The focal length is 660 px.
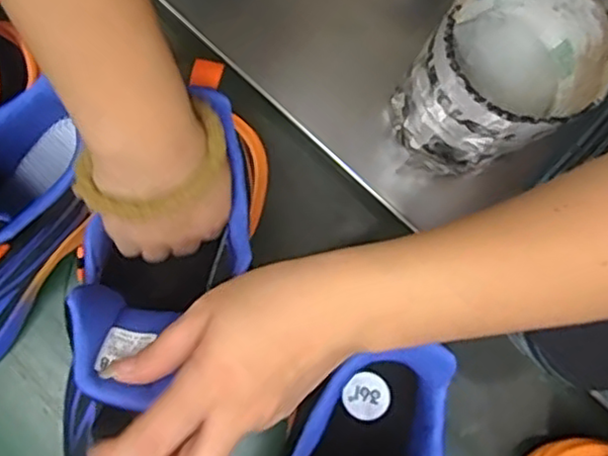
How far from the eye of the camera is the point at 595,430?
435mm

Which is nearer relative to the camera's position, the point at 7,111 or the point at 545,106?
the point at 7,111

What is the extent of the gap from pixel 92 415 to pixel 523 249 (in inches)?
9.98

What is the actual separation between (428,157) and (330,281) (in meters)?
0.162

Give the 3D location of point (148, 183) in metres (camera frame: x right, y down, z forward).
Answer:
(-0.071, -0.020, 0.293)

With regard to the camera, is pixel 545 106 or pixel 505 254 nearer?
pixel 505 254

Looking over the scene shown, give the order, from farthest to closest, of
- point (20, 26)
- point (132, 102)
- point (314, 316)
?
point (314, 316), point (132, 102), point (20, 26)

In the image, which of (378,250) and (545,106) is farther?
(545,106)

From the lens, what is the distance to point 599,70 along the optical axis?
0.339 meters

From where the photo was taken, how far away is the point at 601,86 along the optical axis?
332 mm

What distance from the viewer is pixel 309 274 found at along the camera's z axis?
0.975ft

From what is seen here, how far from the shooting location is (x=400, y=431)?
0.407 m

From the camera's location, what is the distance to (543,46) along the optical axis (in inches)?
15.32

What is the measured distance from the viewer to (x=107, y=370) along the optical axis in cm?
30.5

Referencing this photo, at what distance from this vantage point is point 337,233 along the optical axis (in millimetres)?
451

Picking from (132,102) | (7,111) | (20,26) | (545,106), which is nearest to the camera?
(20,26)

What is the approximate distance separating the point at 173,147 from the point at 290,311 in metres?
0.088

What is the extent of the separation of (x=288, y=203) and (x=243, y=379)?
0.614 feet

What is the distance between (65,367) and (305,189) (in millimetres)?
198

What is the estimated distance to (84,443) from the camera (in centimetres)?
38.2

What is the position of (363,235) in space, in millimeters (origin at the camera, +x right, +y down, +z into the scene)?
(37, 3, 451)

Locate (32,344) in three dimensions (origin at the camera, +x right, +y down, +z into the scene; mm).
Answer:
(-182, 78, 432)

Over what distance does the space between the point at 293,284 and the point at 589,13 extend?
203mm
